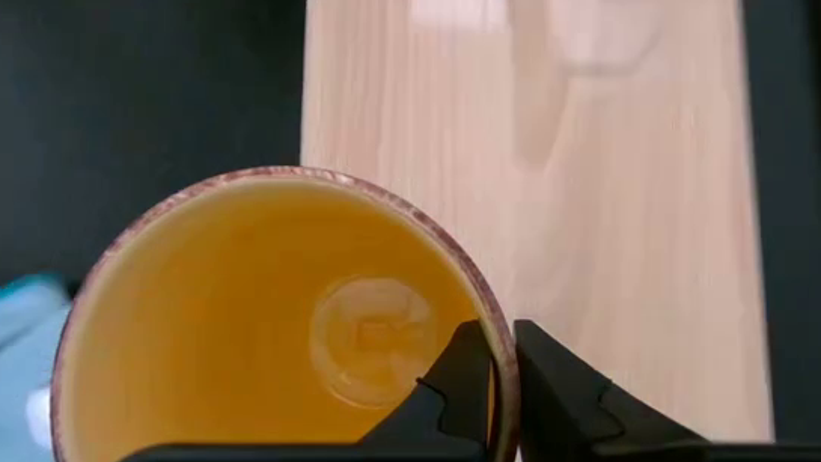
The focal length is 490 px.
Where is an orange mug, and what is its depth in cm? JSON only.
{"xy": [277, 298], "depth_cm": 13.0}
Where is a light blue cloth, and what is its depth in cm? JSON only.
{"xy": [17, 315], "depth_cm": 22.5}
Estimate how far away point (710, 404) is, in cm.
19.8
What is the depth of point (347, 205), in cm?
9.5
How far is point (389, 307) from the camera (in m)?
0.14
